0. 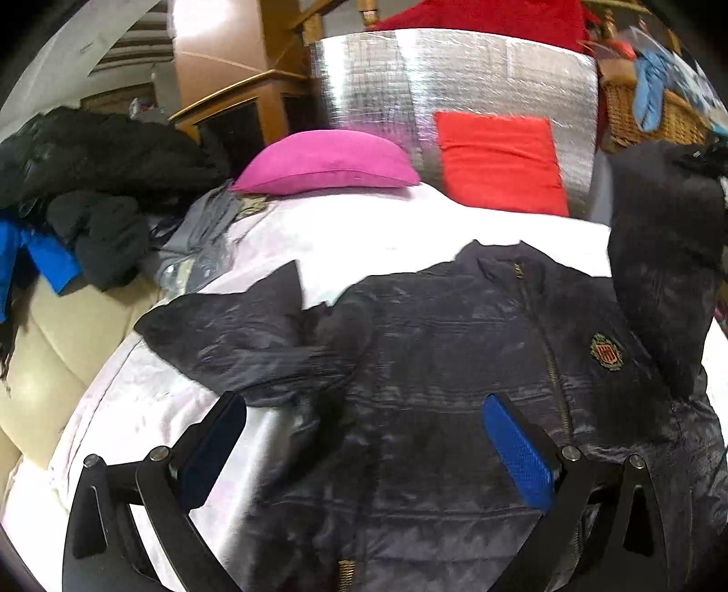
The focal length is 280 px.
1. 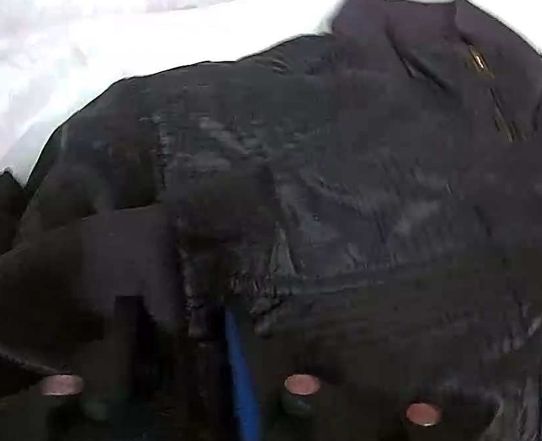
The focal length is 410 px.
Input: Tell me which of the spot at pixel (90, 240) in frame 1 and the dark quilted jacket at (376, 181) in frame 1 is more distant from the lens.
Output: In terms of distance to the camera, between the spot at pixel (90, 240) in frame 1 and the dark quilted jacket at (376, 181) in frame 1 the larger belongs to the dark quilted jacket at (376, 181) in frame 1.
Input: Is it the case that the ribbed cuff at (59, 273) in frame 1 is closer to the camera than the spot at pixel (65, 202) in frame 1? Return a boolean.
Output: True
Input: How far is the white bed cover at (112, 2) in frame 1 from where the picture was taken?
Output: The distance between the lens and the white bed cover at (112, 2) in frame 1 is 11.9 inches.
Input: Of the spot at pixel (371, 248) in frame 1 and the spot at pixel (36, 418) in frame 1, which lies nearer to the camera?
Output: Between the spot at pixel (371, 248) in frame 1 and the spot at pixel (36, 418) in frame 1, the lens is nearest to the spot at pixel (36, 418) in frame 1.
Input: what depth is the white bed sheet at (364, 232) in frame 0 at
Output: Seen from the camera, the white bed sheet at (364, 232) in frame 0 lies at a depth of 20.7 inches.
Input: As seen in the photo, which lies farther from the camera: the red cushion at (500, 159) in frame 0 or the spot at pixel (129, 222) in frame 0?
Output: Of the two, the red cushion at (500, 159) in frame 0 and the spot at pixel (129, 222) in frame 0, the farther is the red cushion at (500, 159) in frame 0.
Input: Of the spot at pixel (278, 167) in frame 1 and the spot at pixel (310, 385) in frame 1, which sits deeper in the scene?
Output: Of the spot at pixel (278, 167) in frame 1 and the spot at pixel (310, 385) in frame 1, the one with the larger depth is the spot at pixel (278, 167) in frame 1.
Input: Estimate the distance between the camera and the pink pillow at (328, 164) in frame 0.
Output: The estimated depth of the pink pillow at (328, 164) in frame 0 from the camera is 19.3 inches.
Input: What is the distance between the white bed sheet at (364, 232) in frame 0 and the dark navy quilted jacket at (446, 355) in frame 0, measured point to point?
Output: The distance separating the white bed sheet at (364, 232) in frame 0 and the dark navy quilted jacket at (446, 355) in frame 0 is roughly 13.3 inches.
